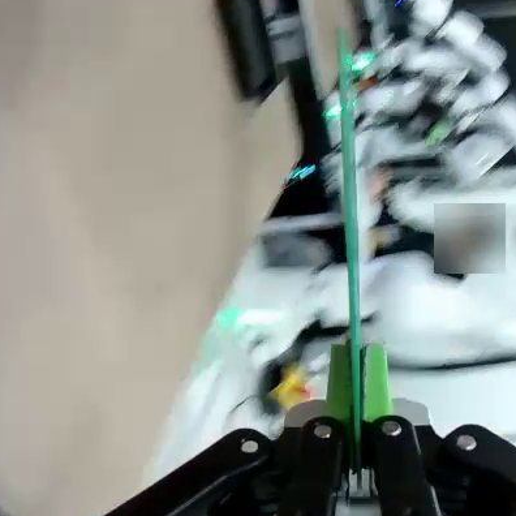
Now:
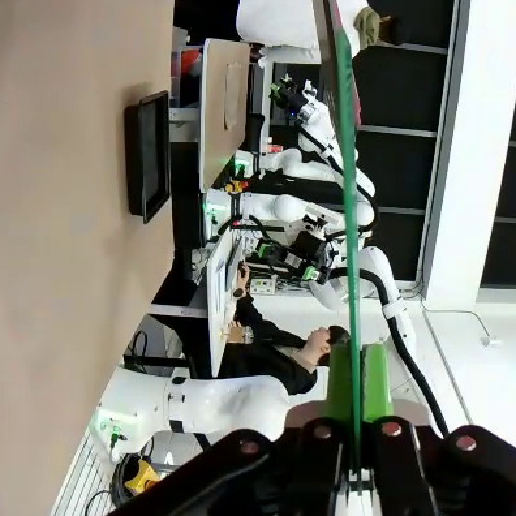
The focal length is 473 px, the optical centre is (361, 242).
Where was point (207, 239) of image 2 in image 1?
[335, 143]
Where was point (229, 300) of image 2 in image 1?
[369, 203]
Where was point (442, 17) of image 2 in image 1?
out of view
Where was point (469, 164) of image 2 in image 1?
out of view
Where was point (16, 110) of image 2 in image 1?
out of view
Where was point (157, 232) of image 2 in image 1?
[275, 120]
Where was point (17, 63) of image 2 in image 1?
out of view
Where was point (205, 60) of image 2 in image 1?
out of view
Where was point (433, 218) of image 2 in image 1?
out of view
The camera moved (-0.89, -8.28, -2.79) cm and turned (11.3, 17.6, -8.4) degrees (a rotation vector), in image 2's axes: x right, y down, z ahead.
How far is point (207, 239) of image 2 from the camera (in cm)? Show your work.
Same point in image 1: (335, 143)
Lens distortion: too large to triangulate
Depth by eye ≈ 188.6 cm
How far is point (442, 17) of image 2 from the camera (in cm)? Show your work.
Same point in image 1: out of view, so can't triangulate
Depth by eye ≈ 432.8 cm
